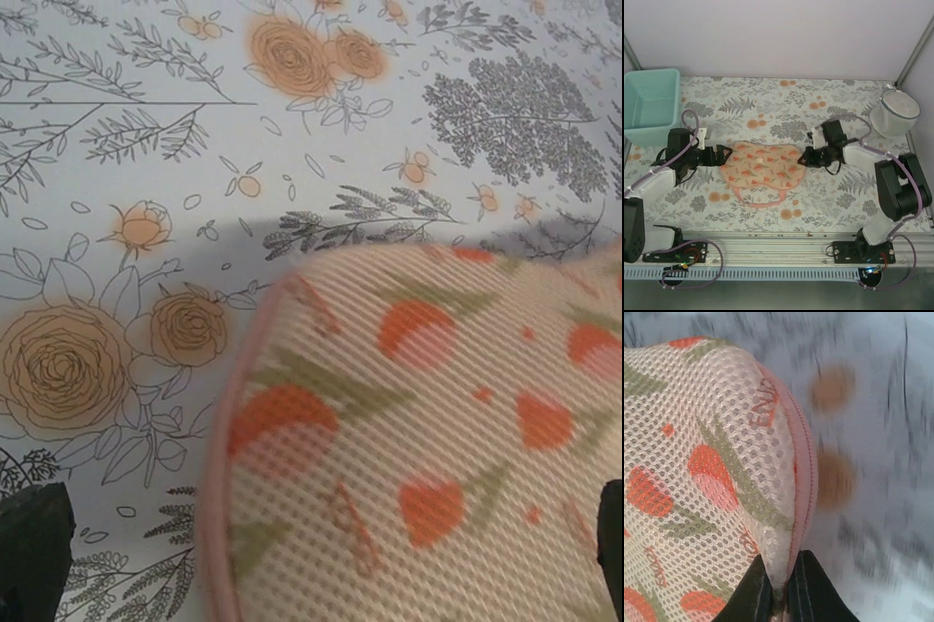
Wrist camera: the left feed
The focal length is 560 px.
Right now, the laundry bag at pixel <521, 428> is 9.3 cm from the gripper tips.
